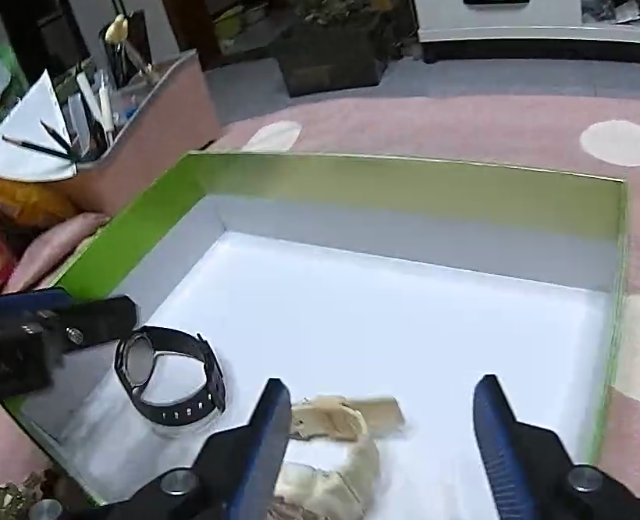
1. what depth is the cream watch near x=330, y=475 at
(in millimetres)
162
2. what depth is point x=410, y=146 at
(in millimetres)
386
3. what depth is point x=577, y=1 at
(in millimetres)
1283
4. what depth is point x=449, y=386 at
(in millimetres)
214
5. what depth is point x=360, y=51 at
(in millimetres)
1595
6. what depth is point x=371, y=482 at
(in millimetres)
175
